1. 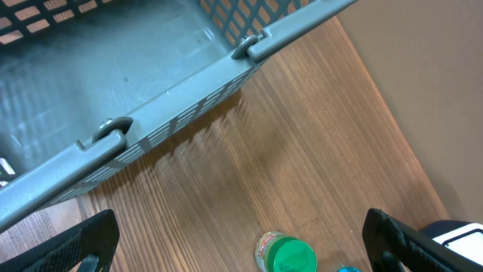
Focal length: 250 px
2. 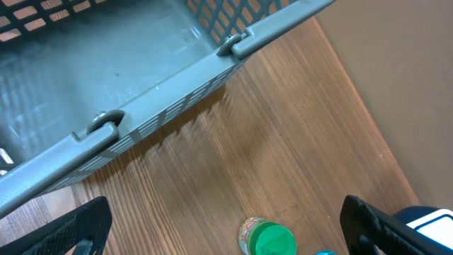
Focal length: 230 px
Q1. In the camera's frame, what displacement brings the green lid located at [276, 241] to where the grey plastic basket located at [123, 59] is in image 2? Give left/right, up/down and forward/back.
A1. 248 millimeters left; 284 millimeters up; 53 millimeters forward

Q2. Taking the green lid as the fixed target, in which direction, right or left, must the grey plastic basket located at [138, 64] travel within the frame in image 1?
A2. Right

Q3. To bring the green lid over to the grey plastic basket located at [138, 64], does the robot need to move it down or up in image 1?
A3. Up

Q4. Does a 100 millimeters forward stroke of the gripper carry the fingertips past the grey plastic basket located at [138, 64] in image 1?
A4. No

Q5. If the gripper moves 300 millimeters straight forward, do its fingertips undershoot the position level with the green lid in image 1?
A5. No

